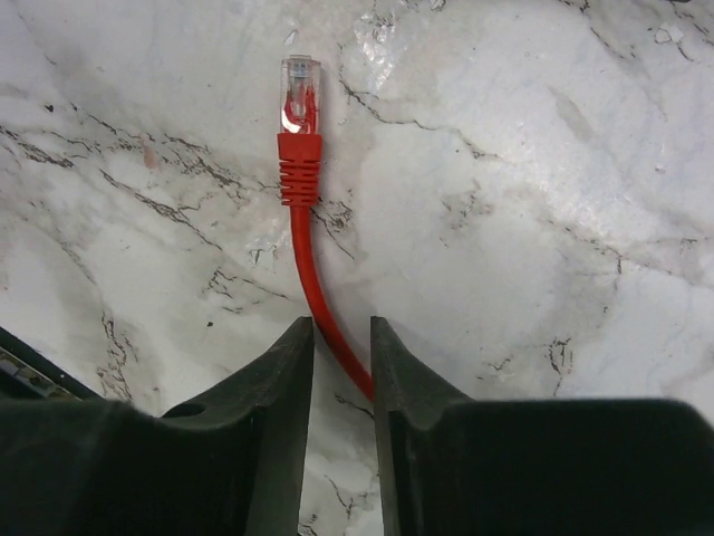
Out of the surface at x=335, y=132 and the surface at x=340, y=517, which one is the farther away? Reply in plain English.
The surface at x=340, y=517 is the more distant one.
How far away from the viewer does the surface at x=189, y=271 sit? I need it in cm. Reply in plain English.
Close to 15.3 cm.
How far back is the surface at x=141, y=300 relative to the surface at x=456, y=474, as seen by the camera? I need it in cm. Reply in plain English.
About 12.1 cm further away.
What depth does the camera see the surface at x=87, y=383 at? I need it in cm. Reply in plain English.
It's 16.8 cm away.
